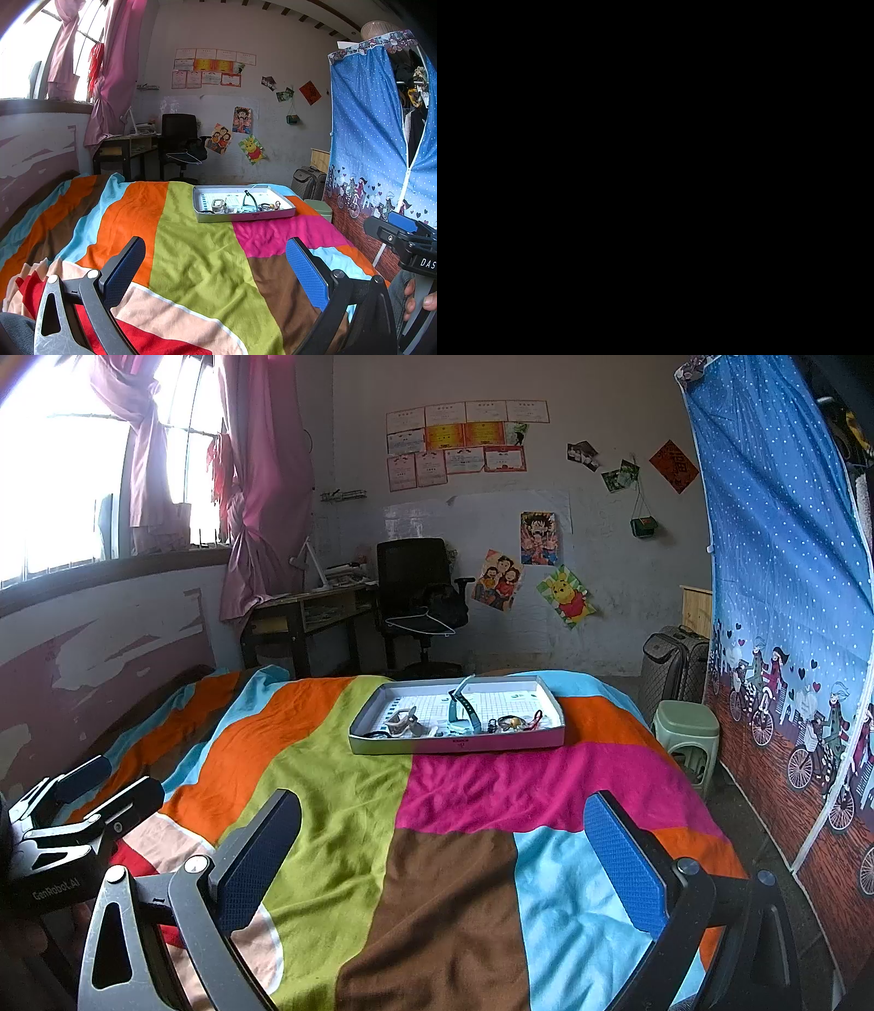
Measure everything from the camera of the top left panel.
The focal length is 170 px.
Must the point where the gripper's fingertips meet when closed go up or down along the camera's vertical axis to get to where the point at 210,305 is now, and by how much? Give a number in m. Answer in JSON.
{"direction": "down", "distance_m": 0.172}

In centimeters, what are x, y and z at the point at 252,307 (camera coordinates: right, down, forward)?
(6.6, 21.3, 24.9)

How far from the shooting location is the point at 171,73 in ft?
6.20

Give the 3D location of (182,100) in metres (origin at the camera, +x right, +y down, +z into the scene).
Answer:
(-0.460, -1.231, 2.046)

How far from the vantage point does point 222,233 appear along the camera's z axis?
471 mm

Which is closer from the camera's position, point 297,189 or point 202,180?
point 297,189

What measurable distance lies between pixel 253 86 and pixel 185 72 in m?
0.99

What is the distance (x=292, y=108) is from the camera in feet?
7.03

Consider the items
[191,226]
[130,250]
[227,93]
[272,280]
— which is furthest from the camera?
[227,93]

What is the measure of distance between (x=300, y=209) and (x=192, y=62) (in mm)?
2354

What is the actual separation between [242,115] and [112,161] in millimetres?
1774

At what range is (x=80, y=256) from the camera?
11.51 inches

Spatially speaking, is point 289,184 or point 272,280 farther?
point 289,184

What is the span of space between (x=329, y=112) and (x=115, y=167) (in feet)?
10.34

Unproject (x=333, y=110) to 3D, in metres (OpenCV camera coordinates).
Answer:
(0.977, -0.660, 1.025)

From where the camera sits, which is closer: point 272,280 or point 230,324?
point 230,324

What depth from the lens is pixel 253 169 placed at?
242.0cm

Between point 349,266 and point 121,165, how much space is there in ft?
4.77

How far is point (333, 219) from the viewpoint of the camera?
107.9cm

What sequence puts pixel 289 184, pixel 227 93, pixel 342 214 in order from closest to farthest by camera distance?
1. pixel 342 214
2. pixel 227 93
3. pixel 289 184

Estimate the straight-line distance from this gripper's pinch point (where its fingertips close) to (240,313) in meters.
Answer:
0.21

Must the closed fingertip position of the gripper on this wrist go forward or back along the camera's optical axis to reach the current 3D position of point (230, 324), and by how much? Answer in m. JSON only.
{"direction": "forward", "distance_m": 0.078}

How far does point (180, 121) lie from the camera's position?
198.4 centimetres

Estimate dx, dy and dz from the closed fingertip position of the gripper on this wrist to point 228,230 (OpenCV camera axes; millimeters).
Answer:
(37, 85, 356)

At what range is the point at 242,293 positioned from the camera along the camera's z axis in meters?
0.28

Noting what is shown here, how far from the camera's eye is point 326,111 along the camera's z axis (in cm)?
216.5

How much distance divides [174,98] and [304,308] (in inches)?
96.40
